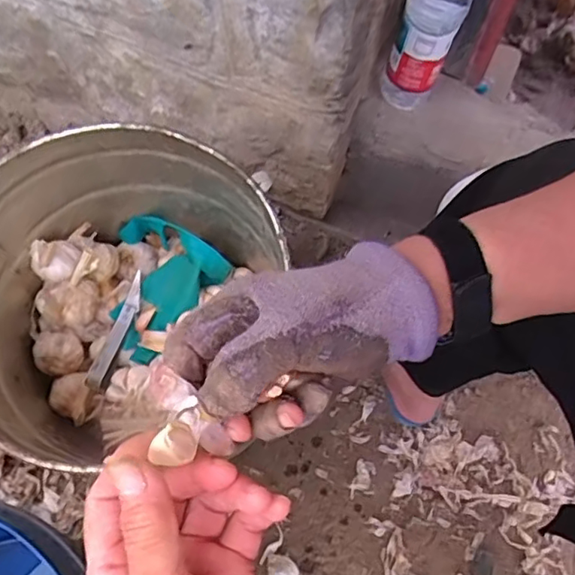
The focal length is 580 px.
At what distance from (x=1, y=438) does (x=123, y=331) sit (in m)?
0.211

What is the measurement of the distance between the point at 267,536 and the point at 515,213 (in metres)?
0.578

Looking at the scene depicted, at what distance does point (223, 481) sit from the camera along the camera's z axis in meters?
0.273

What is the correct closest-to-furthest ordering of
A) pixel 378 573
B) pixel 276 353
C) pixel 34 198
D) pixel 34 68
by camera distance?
pixel 276 353 < pixel 34 198 < pixel 378 573 < pixel 34 68

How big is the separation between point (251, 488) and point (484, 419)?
2.077 feet

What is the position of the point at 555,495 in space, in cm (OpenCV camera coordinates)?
(36.7, 28.5, 76.0)

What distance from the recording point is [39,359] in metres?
0.617

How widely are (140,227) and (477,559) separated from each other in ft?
1.958

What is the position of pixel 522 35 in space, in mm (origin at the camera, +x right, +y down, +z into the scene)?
(470, -498, 1180)

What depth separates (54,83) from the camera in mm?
869

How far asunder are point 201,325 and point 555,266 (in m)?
0.186

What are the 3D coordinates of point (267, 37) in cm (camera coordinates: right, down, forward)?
(-2.0, -25.3, 60.8)

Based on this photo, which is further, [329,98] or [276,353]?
[329,98]

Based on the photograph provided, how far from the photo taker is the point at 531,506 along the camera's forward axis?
2.469ft

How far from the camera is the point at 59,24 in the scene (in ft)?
2.443

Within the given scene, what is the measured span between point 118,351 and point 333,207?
39.2 cm

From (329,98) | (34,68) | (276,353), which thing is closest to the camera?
(276,353)

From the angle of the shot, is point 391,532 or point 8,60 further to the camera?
point 8,60

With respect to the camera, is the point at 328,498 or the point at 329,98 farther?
the point at 328,498

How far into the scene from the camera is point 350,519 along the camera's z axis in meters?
0.745

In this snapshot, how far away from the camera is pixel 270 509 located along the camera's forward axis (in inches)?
10.59

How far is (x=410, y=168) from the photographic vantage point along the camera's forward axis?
2.460 feet

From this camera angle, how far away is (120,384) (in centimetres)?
59.3
